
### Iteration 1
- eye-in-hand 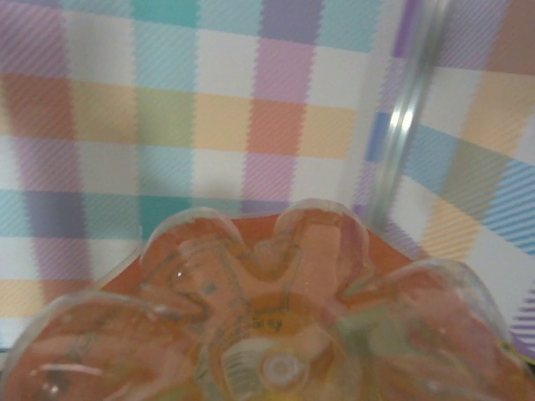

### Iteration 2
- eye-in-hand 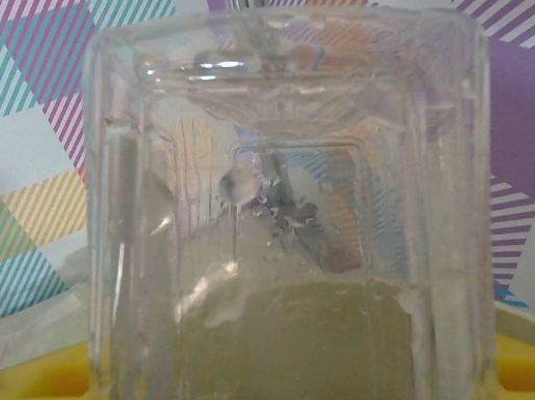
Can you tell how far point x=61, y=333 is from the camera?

Point x=61, y=333 sits about 478 millimeters away.

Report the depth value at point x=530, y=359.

Roughly 66 millimeters from the viewpoint.

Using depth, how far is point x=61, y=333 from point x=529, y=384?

The distance is about 514 millimeters.


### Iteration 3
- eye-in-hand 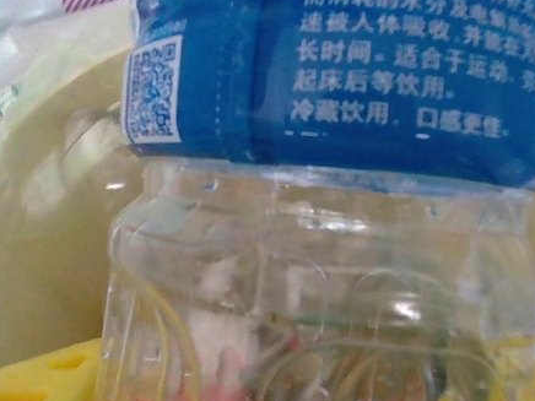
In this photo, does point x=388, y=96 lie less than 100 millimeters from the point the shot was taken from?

Yep

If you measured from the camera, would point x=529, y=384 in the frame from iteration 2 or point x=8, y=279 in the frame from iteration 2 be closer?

Point x=529, y=384 in the frame from iteration 2, it seems.


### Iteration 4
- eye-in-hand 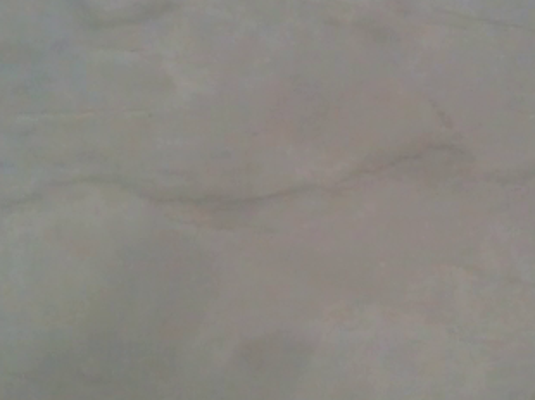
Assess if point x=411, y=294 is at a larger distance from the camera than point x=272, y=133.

Nope


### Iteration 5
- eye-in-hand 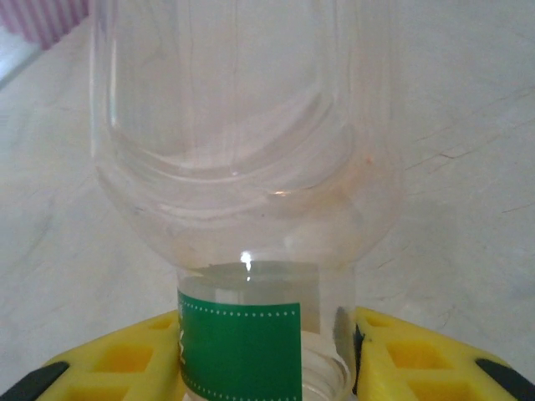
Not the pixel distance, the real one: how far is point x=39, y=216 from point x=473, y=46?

roughly 292 millimeters

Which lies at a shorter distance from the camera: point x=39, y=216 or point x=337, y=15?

Looks like point x=337, y=15.

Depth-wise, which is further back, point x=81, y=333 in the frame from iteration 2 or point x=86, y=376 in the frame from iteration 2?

I think point x=81, y=333 in the frame from iteration 2.

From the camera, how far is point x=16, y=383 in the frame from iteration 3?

Its depth is about 71 millimeters.

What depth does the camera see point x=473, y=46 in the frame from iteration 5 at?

That's 138 millimeters.

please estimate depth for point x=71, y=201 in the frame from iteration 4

It's 417 millimeters away.

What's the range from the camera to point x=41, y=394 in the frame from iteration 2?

About 65 millimeters.

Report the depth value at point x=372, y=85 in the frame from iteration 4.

Close to 358 millimeters.

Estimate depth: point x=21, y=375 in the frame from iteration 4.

I'd estimate 397 millimeters.

